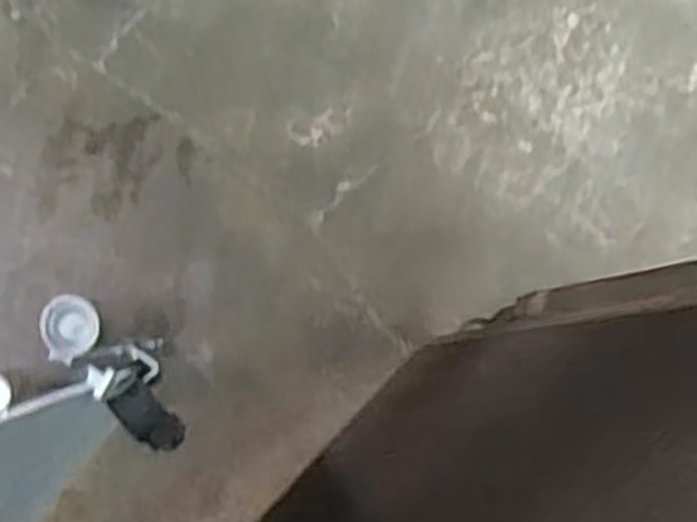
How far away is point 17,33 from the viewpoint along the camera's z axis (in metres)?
0.947

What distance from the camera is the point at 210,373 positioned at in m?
0.981

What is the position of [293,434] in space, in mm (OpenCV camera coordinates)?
(-56, 178, 992)

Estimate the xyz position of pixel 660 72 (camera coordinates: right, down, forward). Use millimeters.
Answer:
(313, -189, 1031)

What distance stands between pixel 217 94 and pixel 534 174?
32.8 cm

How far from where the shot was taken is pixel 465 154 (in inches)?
39.31

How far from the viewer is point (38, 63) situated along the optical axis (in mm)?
949

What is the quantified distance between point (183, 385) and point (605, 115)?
0.507m

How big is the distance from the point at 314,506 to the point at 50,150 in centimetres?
43.6

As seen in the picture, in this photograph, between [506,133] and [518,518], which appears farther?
[506,133]

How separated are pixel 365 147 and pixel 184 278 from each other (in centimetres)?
22.3

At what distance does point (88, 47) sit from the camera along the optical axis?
37.59 inches

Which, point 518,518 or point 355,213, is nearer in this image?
point 518,518

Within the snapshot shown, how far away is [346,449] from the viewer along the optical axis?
0.883 metres

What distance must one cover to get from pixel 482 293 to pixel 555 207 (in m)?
0.115

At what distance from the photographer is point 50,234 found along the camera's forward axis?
95.6 cm

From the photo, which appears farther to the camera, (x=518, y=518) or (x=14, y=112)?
(x=14, y=112)

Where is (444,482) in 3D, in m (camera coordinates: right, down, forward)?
(0.062, 0.142, 0.625)

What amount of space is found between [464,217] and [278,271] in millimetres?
194

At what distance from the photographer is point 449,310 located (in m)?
1.001

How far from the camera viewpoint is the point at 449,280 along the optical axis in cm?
100.0
